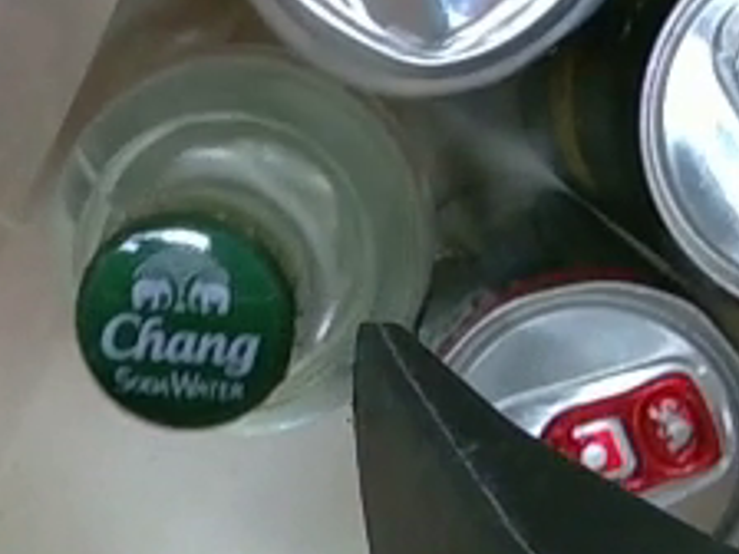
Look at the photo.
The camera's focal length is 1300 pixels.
camera-to-green cap distance: 153 mm
gripper opening for the green cap: 26 mm
